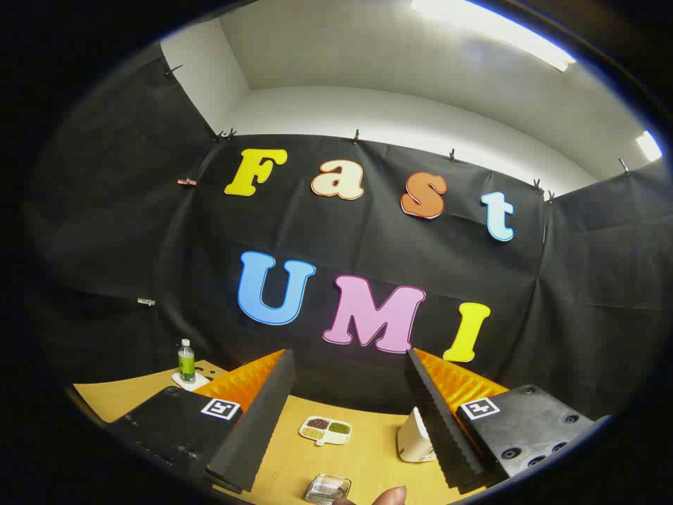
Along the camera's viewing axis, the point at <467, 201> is 87 cm out.
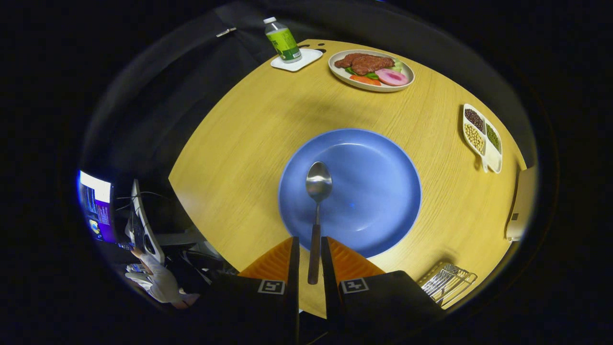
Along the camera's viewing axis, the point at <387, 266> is 19 cm out.
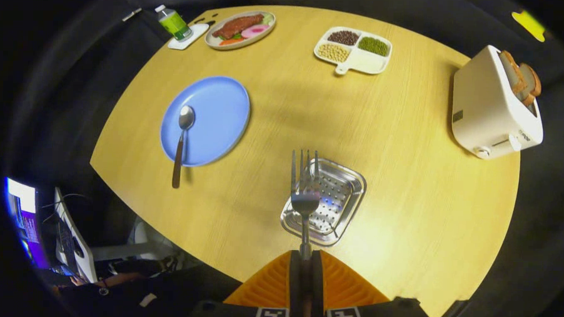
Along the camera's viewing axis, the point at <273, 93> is 38 cm out.
